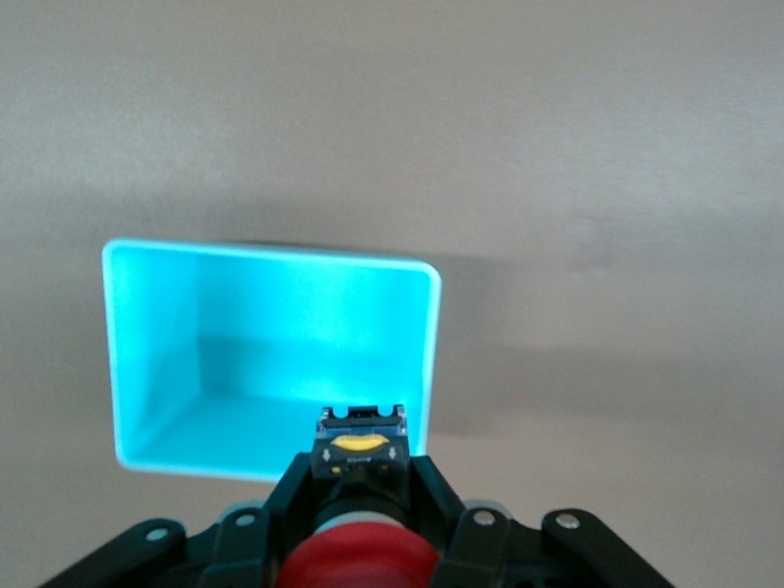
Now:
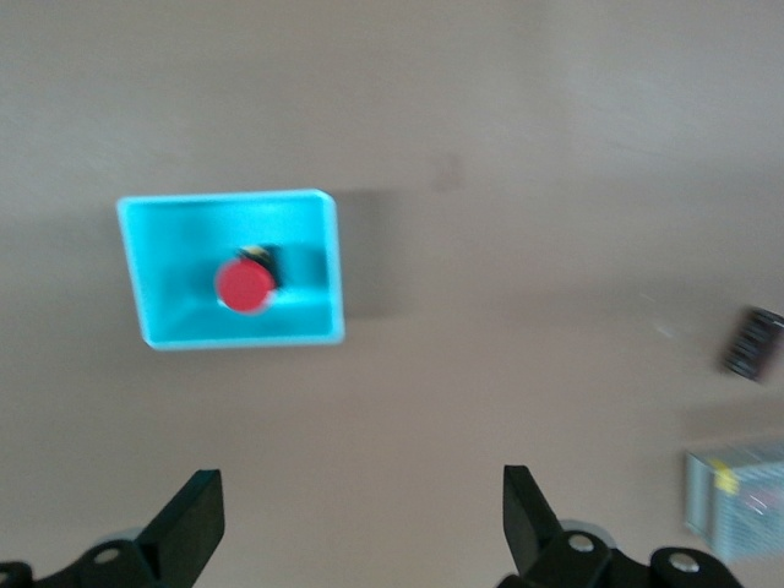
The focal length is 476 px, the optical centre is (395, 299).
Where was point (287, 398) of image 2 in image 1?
hidden
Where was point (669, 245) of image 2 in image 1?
out of view
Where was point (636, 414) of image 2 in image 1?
out of view
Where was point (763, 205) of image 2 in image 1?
out of view
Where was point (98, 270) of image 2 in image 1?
[71, 320]
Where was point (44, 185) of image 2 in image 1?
[11, 195]
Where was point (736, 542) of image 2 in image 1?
out of view
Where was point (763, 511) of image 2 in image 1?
out of view
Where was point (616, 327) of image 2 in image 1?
out of view
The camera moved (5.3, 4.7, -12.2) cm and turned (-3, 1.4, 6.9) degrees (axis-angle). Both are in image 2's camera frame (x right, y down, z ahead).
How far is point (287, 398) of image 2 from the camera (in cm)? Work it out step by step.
Match in image 1: hidden, so can't triangulate
Estimated depth ≈ 44.1 cm
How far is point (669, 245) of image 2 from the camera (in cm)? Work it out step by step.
Match in image 1: out of view, so can't triangulate
Estimated depth ≈ 40.7 cm
